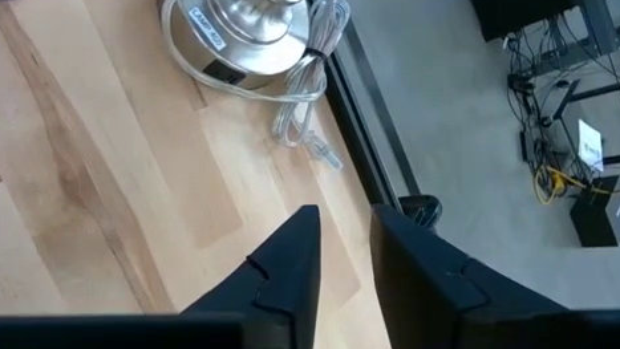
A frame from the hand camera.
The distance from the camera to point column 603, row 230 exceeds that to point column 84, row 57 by 238.7 cm.
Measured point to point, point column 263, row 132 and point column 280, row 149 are 2.2 cm apart.
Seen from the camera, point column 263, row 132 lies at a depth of 37.1 cm.
